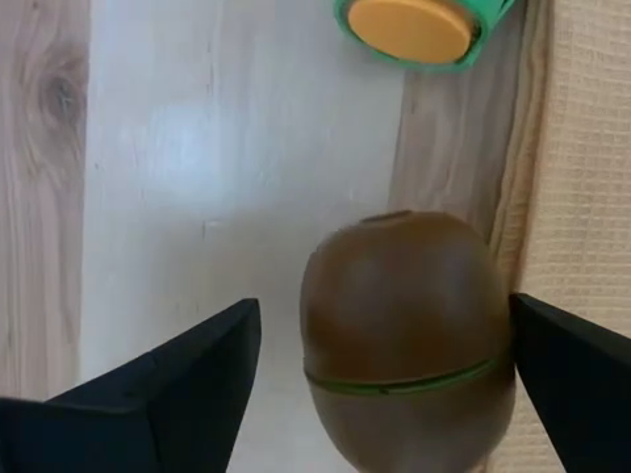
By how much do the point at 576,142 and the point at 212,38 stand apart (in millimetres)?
103

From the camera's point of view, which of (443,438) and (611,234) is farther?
(611,234)

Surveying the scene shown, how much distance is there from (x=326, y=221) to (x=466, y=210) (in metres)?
0.042

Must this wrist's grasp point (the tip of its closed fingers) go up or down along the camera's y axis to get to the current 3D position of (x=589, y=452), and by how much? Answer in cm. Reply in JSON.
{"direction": "down", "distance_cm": 1.9}

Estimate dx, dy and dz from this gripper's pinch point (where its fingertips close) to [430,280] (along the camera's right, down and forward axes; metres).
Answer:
(0.007, -0.011, -0.021)

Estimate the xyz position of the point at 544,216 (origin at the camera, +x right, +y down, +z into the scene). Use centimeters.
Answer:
(6.2, -0.6, 11.2)

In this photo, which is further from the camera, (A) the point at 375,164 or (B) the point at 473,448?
(A) the point at 375,164

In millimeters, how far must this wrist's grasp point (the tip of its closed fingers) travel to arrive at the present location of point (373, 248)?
25

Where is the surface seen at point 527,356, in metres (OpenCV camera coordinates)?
(0.048, 0.027, 0.092)

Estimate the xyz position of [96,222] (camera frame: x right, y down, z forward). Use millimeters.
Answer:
(-63, -4, 127)

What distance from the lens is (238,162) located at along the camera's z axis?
124mm

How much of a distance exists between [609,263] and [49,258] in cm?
16.1

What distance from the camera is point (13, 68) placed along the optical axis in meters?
0.122

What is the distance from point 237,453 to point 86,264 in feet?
0.247

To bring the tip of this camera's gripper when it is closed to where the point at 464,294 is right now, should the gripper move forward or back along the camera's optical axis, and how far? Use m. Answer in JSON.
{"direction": "back", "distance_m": 0.020}

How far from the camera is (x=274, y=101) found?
12.1 centimetres

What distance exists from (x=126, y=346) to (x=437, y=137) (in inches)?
4.42

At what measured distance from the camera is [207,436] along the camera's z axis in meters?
0.077

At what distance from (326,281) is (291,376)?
0.176 ft

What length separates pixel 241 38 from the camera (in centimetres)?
11.9

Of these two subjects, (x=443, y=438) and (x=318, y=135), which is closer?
(x=443, y=438)

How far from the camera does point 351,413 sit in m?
0.091

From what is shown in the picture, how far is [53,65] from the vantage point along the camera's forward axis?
0.397ft

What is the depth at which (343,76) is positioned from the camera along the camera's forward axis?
0.120 meters

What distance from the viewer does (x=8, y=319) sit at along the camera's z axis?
0.132m
